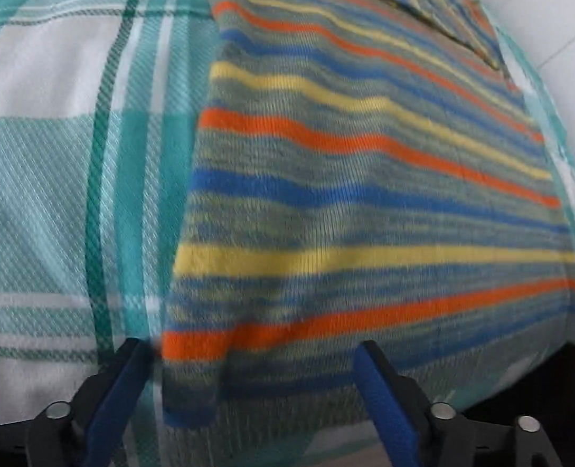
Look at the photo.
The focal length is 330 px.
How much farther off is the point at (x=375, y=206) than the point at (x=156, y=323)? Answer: 38 millimetres
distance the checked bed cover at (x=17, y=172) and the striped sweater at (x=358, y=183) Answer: 137 millimetres
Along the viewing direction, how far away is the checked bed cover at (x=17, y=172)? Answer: 86 millimetres
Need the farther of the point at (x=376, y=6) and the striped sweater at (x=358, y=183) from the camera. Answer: the point at (x=376, y=6)
